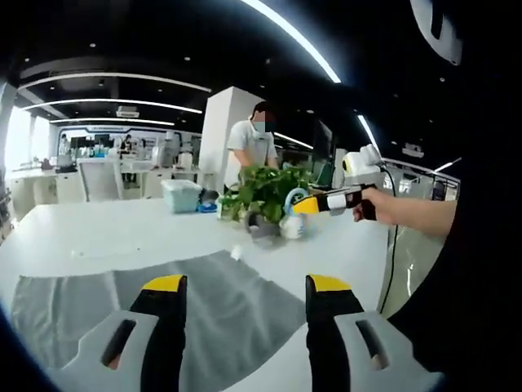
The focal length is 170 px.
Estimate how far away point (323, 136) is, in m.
1.682
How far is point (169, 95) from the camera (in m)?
3.590
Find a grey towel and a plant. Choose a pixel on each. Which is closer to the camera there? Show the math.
Grey towel: at (241, 316), depth ≈ 28.2 cm
Plant: at (265, 187), depth ≈ 68.8 cm
Compare the depths: 28.2 < 68.8
Closer to the camera: grey towel
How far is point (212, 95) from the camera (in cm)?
364.8
